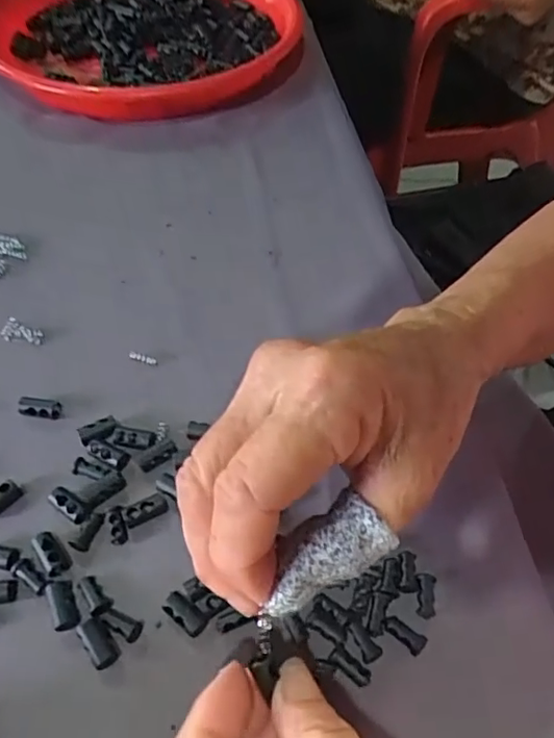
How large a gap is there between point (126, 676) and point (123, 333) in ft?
0.568

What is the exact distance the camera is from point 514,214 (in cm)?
59.5

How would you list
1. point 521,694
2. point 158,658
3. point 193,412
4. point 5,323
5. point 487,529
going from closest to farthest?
point 521,694
point 158,658
point 487,529
point 193,412
point 5,323

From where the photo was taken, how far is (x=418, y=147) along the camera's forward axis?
77.2cm

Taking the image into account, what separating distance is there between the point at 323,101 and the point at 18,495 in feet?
1.155

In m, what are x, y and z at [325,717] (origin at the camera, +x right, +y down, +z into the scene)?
(0.014, 0.100, 0.168)

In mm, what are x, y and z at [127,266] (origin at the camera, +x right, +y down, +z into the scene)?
(-88, -60, 372)

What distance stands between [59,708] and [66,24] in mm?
525

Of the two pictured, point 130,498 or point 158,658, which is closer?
point 158,658

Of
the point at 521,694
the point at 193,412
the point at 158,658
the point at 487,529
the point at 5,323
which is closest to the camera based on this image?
the point at 521,694

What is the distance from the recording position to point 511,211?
1.971 ft

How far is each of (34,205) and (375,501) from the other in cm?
32.5

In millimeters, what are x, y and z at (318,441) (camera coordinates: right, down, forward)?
(11, 20, 166)

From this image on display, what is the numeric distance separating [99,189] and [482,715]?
1.200ft

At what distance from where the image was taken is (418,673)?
0.223m

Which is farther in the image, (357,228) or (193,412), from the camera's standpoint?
(357,228)

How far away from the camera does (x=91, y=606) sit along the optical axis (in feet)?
0.790

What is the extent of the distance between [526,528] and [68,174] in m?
0.360

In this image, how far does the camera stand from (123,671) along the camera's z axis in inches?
9.07

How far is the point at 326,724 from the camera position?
0.165m

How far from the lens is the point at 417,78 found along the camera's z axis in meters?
0.671

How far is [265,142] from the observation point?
438 millimetres

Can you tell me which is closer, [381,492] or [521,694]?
[381,492]
